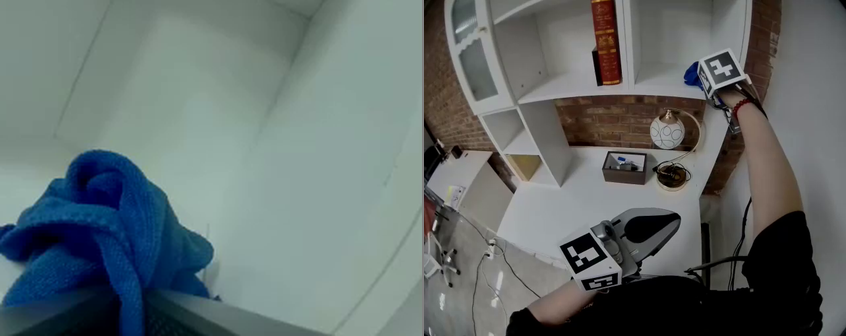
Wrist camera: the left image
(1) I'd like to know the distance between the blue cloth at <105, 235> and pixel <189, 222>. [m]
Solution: 0.218 meters.
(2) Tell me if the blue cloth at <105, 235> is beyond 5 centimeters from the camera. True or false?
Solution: True.
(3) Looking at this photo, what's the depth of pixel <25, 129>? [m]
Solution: 0.240 meters.
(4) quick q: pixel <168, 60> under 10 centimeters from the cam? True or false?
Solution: False.
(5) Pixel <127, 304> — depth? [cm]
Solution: 8.8 centimeters.
